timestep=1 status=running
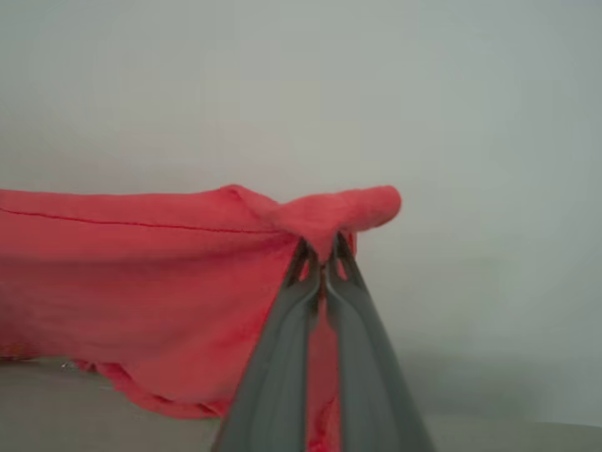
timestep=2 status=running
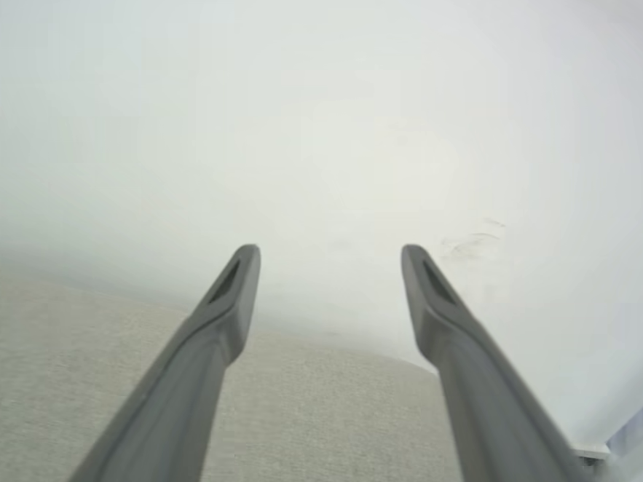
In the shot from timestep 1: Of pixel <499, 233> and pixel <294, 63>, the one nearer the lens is pixel <294, 63>.
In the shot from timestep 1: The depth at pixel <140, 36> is 227 mm.
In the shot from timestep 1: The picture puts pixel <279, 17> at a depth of 206 mm.
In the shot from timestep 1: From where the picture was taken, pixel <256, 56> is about 222 mm away.
